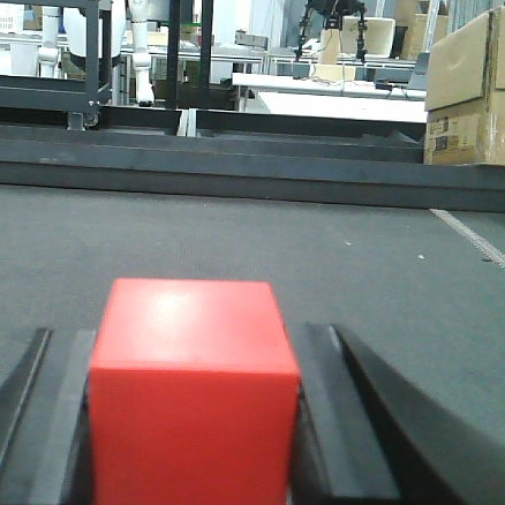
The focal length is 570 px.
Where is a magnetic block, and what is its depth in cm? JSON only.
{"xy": [193, 377], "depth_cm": 8.7}
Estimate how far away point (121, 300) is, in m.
0.106
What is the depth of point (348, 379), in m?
0.091
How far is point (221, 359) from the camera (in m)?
0.089
